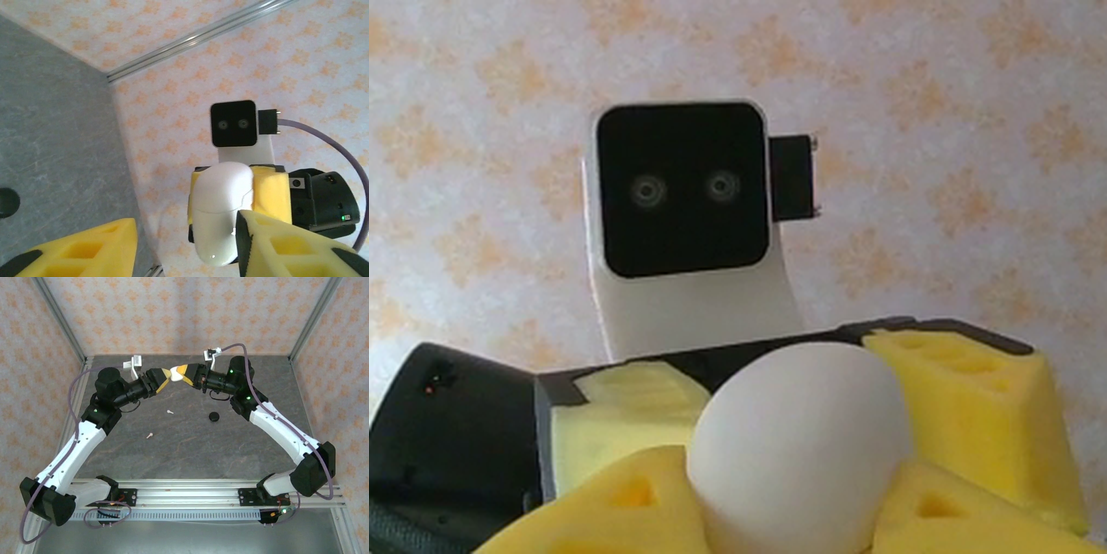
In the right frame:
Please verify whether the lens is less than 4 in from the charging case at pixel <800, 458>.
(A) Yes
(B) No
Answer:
A
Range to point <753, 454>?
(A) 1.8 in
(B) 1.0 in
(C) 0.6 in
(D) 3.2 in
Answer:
D
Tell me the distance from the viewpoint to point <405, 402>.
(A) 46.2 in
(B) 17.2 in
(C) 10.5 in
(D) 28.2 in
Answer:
C
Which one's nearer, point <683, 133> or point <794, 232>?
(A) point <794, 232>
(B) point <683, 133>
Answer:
B
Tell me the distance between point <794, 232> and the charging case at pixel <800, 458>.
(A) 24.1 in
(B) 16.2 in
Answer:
A
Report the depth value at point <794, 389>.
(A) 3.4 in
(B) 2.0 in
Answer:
A
